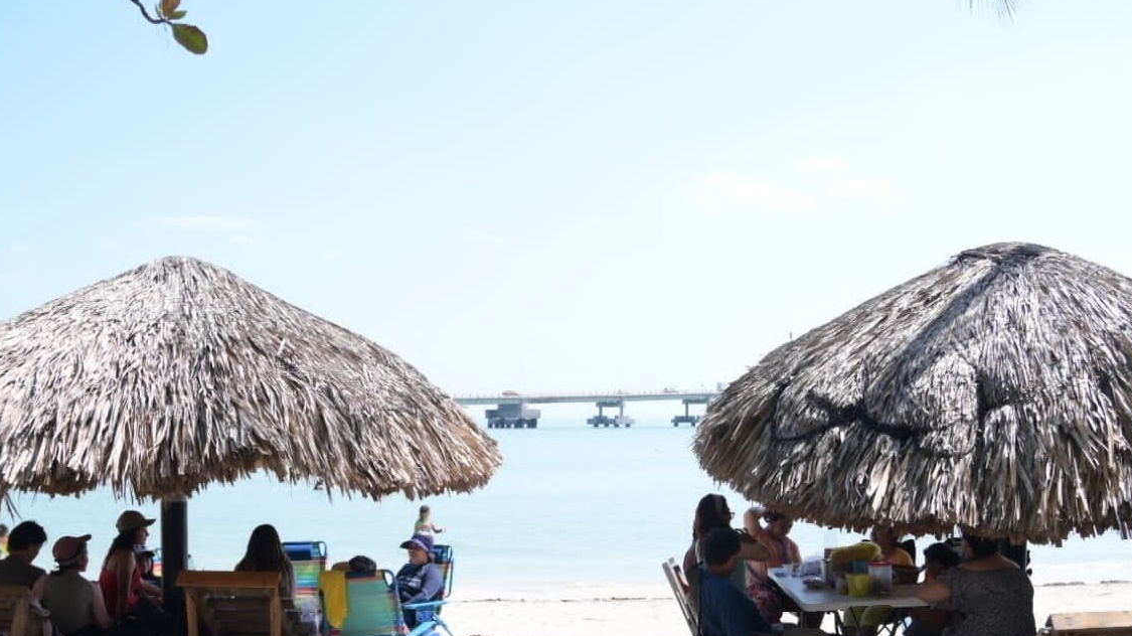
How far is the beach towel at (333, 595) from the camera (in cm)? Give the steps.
Opposite edges: (334, 569), (335, 629)
Physical size ≈ 35.7 cm
Apparent size = √((335 − 334)² + (629 − 569)²) = 60 px
Focal length ≈ 1080 px
Distance = focal length × physical size ÷ apparent size = 1080 × 35.7 ÷ 60 = 642.6 cm
